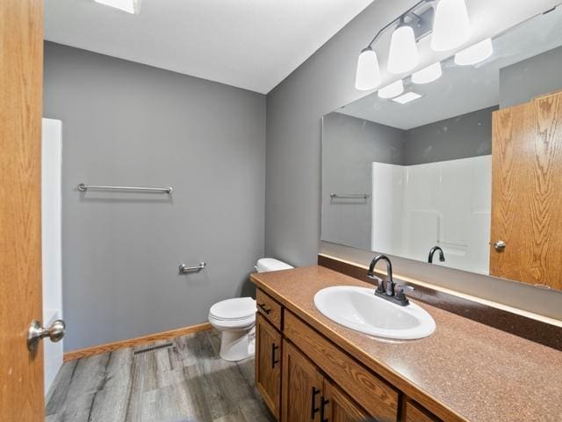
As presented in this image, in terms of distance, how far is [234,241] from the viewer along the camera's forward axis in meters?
2.57

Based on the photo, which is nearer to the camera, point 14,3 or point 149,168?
point 14,3

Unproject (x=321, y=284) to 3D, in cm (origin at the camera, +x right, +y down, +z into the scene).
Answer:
(23, 41, 141)

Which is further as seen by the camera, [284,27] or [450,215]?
[284,27]

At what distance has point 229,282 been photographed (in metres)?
2.56

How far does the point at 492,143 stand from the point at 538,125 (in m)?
0.14

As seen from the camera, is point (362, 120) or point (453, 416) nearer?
point (453, 416)

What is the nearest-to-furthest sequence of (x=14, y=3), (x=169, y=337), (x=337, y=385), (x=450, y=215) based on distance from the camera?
(x=14, y=3), (x=337, y=385), (x=450, y=215), (x=169, y=337)

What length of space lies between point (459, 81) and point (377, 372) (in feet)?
4.02

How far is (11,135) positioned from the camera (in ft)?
1.77

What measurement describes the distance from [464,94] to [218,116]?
2.01 meters

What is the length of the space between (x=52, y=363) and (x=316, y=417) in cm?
185

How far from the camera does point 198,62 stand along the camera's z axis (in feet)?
6.91

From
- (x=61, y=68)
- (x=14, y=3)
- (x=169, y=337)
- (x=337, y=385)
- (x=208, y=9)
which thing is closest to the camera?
(x=14, y=3)

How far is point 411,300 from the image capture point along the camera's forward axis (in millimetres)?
1188

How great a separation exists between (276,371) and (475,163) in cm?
137

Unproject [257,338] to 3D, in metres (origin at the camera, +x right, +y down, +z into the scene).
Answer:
(-0.14, 0.77, 1.53)

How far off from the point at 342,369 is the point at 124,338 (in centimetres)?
205

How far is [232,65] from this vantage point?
7.00 feet

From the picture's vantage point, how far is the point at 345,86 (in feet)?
5.50

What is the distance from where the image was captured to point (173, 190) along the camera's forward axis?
2.27 metres

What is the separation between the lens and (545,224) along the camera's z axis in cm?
87

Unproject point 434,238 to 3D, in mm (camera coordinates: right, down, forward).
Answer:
(743, 134, 1212)
